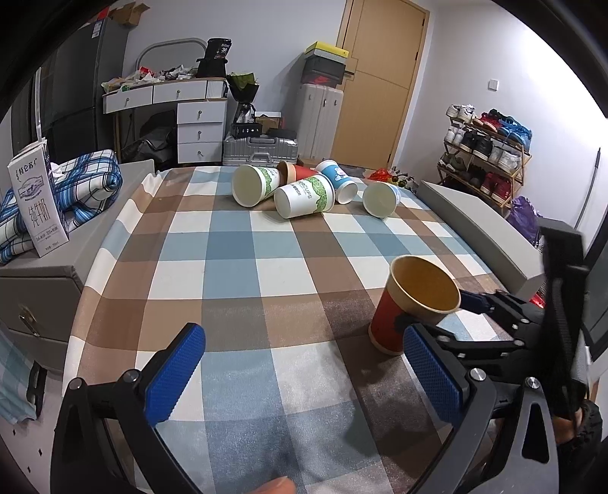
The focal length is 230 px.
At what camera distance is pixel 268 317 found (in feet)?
0.736

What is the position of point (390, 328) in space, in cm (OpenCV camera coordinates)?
(7.6, 6.1, 19.0)

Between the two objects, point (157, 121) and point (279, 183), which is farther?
point (157, 121)

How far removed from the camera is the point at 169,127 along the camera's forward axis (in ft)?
4.459

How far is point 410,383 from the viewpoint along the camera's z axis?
18.6 centimetres

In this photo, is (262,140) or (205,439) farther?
(262,140)

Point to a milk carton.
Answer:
[34,201]

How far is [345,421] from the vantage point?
15.4cm

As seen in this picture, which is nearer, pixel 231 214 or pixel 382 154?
pixel 231 214

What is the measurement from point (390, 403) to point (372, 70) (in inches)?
96.04

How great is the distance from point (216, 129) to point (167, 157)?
17.47 inches

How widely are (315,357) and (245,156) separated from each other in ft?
4.513

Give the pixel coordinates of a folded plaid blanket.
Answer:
[87, 179]

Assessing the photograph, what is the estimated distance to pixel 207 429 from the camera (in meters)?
0.129

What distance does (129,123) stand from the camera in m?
1.313

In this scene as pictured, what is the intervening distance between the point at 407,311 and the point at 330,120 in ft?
5.474

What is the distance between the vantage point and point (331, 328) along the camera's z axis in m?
0.226

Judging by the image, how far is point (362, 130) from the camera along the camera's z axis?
2002 mm

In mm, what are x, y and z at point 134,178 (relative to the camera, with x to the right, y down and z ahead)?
(-308, -148, 323)
